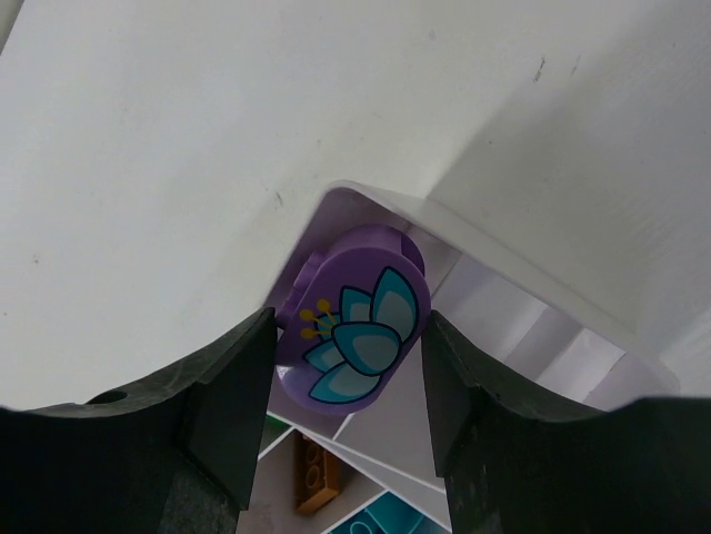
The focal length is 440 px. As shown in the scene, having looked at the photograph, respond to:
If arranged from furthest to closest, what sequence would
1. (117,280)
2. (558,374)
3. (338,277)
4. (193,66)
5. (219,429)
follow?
(117,280)
(193,66)
(558,374)
(338,277)
(219,429)

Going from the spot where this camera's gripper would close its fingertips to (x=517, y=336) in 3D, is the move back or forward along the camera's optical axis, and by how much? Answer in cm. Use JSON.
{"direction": "forward", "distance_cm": 10.6}

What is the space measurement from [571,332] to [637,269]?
0.156 feet

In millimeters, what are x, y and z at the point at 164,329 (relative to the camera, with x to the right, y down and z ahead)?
(-165, 54, 357)

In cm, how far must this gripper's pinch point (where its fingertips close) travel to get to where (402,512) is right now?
14.4

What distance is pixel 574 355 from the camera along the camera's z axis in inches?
9.65

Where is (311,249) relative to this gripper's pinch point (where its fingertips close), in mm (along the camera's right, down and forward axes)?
(-13, -24, 5)

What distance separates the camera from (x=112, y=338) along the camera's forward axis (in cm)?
38.2

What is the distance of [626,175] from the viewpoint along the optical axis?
0.226 m

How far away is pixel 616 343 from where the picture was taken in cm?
23.5

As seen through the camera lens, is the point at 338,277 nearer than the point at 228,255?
Yes

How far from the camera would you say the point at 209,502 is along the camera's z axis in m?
0.086

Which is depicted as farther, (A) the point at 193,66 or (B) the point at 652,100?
(A) the point at 193,66

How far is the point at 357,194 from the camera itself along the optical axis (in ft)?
0.481

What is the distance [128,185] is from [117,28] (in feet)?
0.392

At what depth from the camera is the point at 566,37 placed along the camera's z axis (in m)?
0.227

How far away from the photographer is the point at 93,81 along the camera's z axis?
349 millimetres

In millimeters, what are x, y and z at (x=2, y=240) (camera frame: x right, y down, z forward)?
(-353, -22, 419)

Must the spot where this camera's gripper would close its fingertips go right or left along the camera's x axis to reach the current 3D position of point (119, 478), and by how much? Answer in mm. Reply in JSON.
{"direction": "left", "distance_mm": 27}

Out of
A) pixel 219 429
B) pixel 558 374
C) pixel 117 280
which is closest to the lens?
pixel 219 429

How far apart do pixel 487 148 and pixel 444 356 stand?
0.583ft

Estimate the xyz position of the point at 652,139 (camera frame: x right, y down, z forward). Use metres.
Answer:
(0.146, -0.063, 0.220)

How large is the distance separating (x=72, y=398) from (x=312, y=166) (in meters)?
0.336

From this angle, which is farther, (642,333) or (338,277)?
(642,333)

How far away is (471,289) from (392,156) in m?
0.095

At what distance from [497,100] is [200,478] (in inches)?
9.22

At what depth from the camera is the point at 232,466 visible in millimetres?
100
